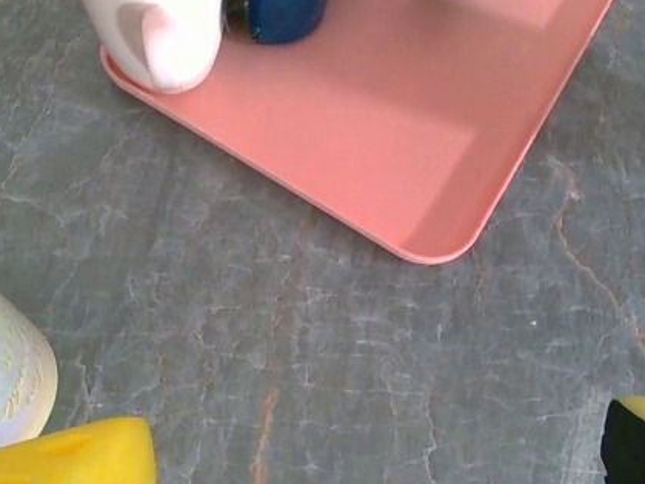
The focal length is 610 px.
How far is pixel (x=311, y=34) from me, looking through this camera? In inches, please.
Maybe 16.6 in.

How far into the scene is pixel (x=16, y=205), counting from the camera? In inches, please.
13.8 in or so.

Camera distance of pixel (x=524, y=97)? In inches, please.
Depth: 16.3 in.

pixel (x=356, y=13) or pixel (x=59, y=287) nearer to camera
Pixel (x=59, y=287), by the look of it.

